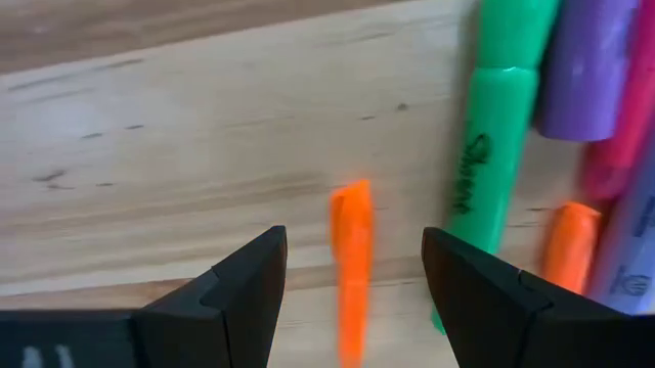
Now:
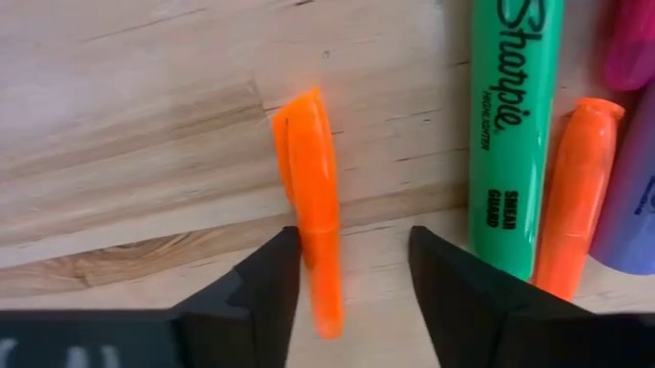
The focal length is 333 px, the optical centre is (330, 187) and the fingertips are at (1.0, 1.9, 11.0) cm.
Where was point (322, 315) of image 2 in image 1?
[346, 347]
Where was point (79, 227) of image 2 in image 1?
[166, 261]
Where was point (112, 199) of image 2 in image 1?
[196, 243]
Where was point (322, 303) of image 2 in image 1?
[347, 336]
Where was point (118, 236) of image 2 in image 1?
[193, 270]
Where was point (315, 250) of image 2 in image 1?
[348, 294]
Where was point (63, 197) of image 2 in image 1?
[161, 239]
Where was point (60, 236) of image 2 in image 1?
[149, 267]
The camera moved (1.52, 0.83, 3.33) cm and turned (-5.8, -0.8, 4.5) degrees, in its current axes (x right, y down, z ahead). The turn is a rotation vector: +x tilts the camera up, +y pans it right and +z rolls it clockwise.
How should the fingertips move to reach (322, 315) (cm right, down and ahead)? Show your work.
Same point in image 1: (346, 347)
Lens distortion: small
Corrected for the turn = (346, 347) rotated by (5.8, 0.8, -4.5) degrees = (361, 306)
Shift in x = 361 - 322 = 39 px
Pixels from centre = 361 - 330 = 31 px
Depth = (focal length * move right - pixels from centre * move ahead) / shift = (333 * 1.52 - 31 * 3.33) / 39 = (506.16 - 103.23) / 39 = 402.93 / 39 = 10.3 cm
Right of the camera = (x - centre x) * depth / focal length = (322 - 330) * 10.3 / 333 = -0.2 cm
Down from the camera = (y - centre y) * depth / focal length = (315 - 187) * 10.3 / 333 = 4.0 cm
From the fingertips = (right, down, depth) - fingertips = (-0.2, 4.0, 10.3) - (1.0, 1.9, 11.0) = (-1.2, 2.1, -0.7) cm
Would closing now pinch that exact spot? maybe
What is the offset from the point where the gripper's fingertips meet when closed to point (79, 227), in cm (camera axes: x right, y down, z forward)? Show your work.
Same point in image 1: (166, 261)
Lens distortion: small
Corrected for the turn = (166, 261) rotated by (5.8, 0.8, -4.5) degrees = (180, 238)
Shift in x = 180 - 79 = 101 px
Pixels from centre = 180 - 330 = -150 px
Depth = (focal length * move right - pixels from centre * move ahead) / shift = (333 * 1.52 - (-150) * 3.33) / 101 = (506.16 - (-499.5)) / 101 = 1005.66 / 101 = 10.0 cm
Right of the camera = (x - centre x) * depth / focal length = (79 - 330) * 10.0 / 333 = -7.5 cm
Down from the camera = (y - centre y) * depth / focal length = (227 - 187) * 10.0 / 333 = 1.2 cm
From the fingertips = (right, down, depth) - fingertips = (-7.5, 1.2, 10.0) - (1.0, 1.9, 11.0) = (-8.5, -0.7, -1.0) cm
Would closing now pinch that exact spot? no
